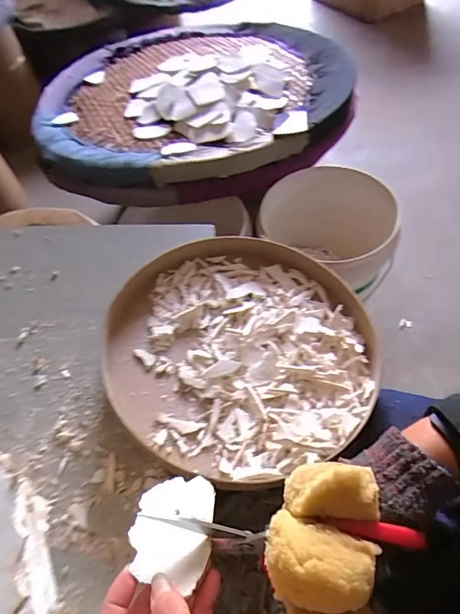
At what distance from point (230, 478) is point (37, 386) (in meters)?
0.247

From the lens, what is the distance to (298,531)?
0.739 ft

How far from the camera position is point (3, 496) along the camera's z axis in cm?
30.3

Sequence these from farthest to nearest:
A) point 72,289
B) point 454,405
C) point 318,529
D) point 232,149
point 232,149 → point 72,289 → point 454,405 → point 318,529

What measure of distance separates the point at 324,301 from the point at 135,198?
59.0 cm

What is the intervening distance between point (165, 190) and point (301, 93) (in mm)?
439

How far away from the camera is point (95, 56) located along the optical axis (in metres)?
1.292

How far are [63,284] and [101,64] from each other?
1094 mm

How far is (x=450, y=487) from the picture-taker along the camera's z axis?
24.7cm

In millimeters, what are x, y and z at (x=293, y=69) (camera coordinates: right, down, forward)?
(171, -636, 1063)

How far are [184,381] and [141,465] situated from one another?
3.72 inches

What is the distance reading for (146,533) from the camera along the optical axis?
0.277 m

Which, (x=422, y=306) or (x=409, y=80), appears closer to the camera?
(x=422, y=306)

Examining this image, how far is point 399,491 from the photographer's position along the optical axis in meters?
0.249

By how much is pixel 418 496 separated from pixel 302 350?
8.85 inches

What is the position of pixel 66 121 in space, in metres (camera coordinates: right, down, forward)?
(-0.439, -0.498, 1.065)

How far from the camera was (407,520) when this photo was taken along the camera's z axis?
0.240 m

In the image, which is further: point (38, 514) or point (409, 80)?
point (409, 80)

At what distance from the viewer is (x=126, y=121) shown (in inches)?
40.60

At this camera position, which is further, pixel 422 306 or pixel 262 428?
pixel 422 306

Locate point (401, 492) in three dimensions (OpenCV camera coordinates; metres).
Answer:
(0.107, 0.116, 0.248)

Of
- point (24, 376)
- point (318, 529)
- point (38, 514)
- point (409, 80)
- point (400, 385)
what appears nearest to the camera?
point (318, 529)

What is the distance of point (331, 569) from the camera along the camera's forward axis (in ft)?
0.683
